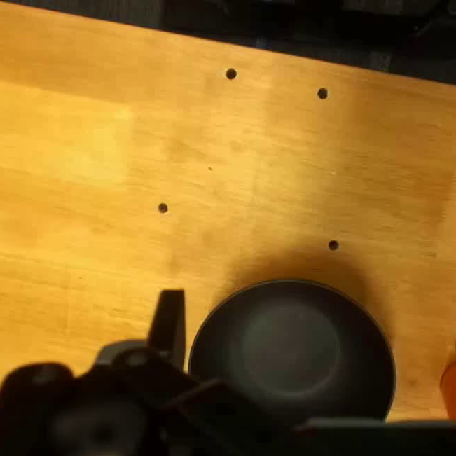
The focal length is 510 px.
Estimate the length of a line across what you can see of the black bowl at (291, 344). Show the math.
Physical size ≈ 16.3 cm
Opposite edges: (215, 309), (392, 396)
Size in pixels = √((392 − 215)² + (396 − 309)²) = 197 px
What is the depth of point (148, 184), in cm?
47.4
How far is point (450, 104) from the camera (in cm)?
42.7
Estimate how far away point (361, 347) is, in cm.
45.9
